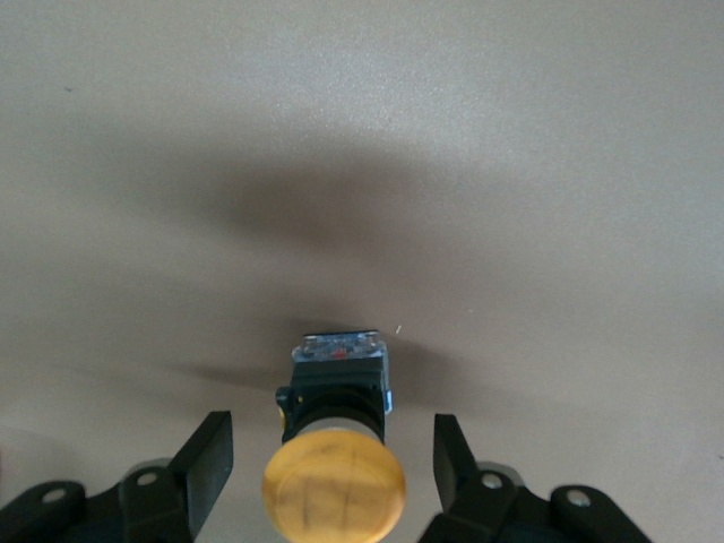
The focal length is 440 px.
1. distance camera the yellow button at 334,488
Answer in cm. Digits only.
11.3
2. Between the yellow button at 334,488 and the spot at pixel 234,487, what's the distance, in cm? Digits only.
11.3
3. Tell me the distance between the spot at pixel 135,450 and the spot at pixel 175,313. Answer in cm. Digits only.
7.1
